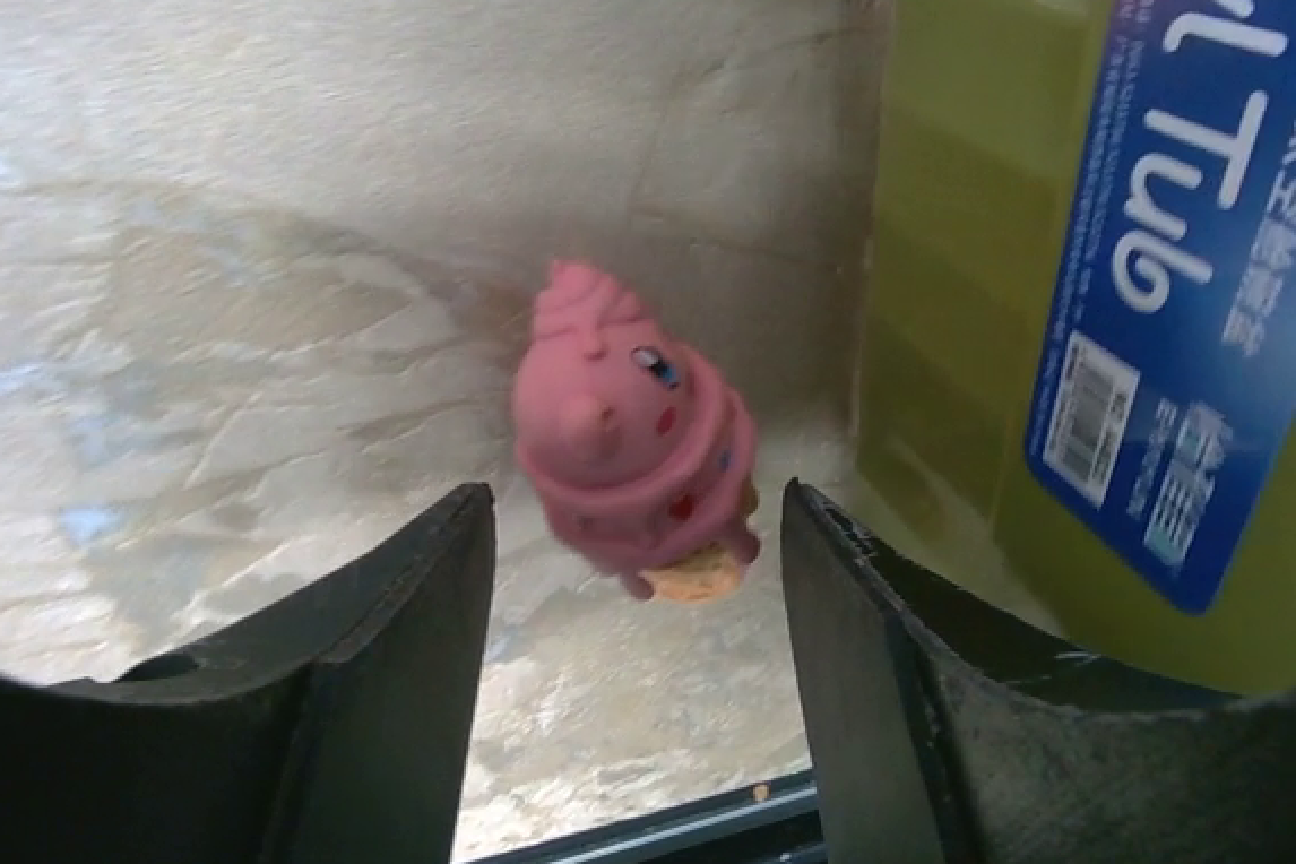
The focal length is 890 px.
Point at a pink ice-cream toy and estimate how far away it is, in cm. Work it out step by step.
Location: (634, 437)
Opposite edges: (553, 525), (704, 360)
Apparent size = sqrt((704 - 553)**2 + (525 - 360)**2) = 224 px
Physical size ~ 3.4 cm
Depth = focal length * physical size / apparent size = 890 * 3.4 / 224 = 13.5 cm
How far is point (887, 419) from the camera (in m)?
0.149
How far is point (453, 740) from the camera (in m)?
0.115
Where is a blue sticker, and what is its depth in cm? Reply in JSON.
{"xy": [1202, 286], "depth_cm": 7.8}
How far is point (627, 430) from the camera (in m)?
0.124
